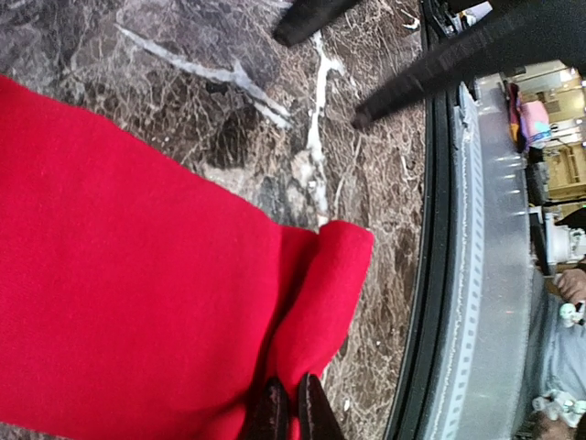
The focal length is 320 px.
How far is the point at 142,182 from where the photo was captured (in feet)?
0.250

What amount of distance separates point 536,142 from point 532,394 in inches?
24.81

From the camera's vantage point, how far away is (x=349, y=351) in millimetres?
126

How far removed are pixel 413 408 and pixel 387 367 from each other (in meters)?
0.050

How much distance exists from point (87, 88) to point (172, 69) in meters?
0.029

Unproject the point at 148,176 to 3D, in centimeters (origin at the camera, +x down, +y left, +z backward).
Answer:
(-1.2, 3.6, -7.7)

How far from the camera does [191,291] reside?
8.2 centimetres

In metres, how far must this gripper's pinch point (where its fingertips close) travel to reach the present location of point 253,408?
0.015

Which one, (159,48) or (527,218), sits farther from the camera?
(527,218)

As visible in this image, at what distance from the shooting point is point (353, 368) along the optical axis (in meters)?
0.128

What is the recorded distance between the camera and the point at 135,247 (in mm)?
73

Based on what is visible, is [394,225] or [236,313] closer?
[236,313]

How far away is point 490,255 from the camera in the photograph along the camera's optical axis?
0.884 ft

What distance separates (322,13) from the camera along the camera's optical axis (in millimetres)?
61

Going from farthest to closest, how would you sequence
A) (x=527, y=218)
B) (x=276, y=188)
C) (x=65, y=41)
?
(x=527, y=218)
(x=276, y=188)
(x=65, y=41)

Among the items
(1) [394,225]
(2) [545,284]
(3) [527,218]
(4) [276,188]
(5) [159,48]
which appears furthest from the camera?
(2) [545,284]

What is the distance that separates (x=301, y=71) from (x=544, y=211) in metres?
0.875

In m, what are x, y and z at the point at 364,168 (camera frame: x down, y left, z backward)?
(-0.026, -0.038, -0.147)

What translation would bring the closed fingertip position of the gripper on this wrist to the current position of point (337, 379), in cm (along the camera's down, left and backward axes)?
(1.5, -2.0, -3.0)

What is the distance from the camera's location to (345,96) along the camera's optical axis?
144 mm

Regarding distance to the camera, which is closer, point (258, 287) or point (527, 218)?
point (258, 287)

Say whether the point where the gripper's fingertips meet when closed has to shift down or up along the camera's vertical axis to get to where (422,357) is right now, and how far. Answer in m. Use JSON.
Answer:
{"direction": "down", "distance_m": 0.032}

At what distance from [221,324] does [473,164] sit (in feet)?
0.922

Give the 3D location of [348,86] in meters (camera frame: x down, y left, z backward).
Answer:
(-0.068, -0.032, -0.148)

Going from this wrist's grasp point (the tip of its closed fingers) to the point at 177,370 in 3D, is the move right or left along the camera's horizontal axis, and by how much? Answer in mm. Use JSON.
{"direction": "left", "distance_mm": 31}

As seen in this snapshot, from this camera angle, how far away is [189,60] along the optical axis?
93mm

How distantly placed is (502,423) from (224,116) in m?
0.546
